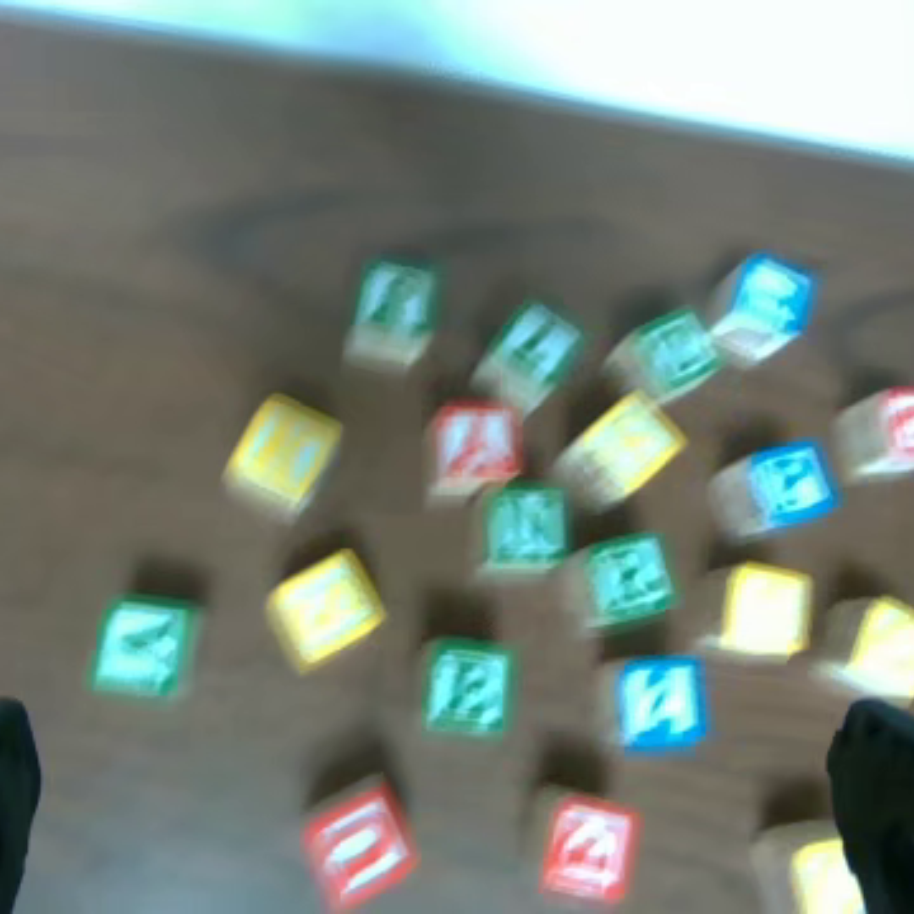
**Question:** Would a 7 cm advance of the TCP along its approach vector fall short of the red-lettered cube located at [356, 836]? Reply YES or NO.
**Answer:** YES

**Question:** What's the left-right separation from the fingertips to the yellow cube located at [633, 443]? Answer in cm.
**Answer:** right by 8.2 cm

**Question:** To point the jaws dead-on at the red-lettered cube located at [356, 836], how much should they move horizontally and vertically in the gripper frame? Answer in cm.
**Answer:** left by 2.4 cm, down by 16.6 cm

**Question:** how much left or right till im lined up with the green cube located at [148, 630]
Answer in cm.
**Answer:** left by 9.7 cm

